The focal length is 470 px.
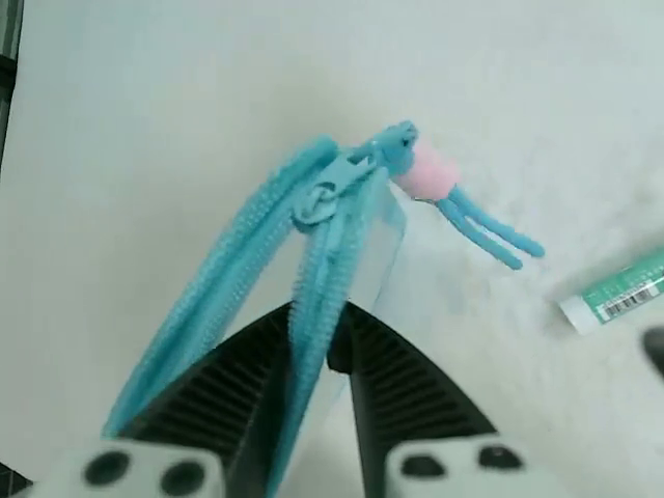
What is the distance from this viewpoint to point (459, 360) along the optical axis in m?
0.293

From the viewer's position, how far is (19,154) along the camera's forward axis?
0.551 m

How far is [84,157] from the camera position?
491mm

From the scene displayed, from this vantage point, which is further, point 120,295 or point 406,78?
point 120,295

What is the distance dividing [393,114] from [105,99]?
32.8cm

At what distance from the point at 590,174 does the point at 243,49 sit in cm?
29.2

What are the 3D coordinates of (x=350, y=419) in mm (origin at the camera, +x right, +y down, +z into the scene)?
(5, 118, 324)

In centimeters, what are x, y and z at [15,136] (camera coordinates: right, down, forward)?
(-39.0, -13.5, 55.7)

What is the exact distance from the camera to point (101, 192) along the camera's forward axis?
0.470m

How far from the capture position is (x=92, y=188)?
0.478 meters

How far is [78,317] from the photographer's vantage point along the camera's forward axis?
46.4 cm

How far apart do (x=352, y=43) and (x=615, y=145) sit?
0.643 ft

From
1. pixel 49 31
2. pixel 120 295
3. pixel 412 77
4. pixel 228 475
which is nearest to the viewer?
pixel 228 475

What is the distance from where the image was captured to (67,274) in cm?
48.3

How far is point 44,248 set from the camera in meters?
0.507

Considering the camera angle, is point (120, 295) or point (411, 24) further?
point (120, 295)

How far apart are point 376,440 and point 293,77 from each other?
337 millimetres

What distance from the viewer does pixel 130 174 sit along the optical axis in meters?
0.451

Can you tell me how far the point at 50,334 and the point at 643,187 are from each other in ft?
1.741

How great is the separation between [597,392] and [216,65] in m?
0.380

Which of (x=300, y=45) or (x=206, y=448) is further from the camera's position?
(x=300, y=45)

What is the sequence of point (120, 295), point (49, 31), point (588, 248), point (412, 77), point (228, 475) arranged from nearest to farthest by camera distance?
point (228, 475)
point (588, 248)
point (412, 77)
point (120, 295)
point (49, 31)

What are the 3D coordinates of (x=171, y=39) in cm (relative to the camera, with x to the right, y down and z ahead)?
(-16.2, -19.9, 44.7)
